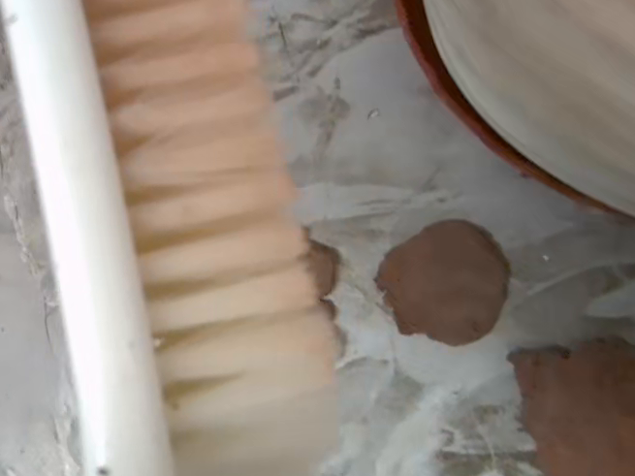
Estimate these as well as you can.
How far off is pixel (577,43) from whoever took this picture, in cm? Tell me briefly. Pixel (577,43) lies at roughly 15.9 cm from the camera.
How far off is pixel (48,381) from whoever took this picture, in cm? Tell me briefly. Pixel (48,381) lies at roughly 26.8 cm from the camera.
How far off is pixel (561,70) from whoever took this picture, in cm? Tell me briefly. Pixel (561,70) lies at roughly 17.0 cm from the camera.
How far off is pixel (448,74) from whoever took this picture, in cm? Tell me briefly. Pixel (448,74) lies at roughly 24.9 cm from the camera.
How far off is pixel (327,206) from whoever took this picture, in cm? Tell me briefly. Pixel (327,206) lies at roughly 27.0 cm from the camera.
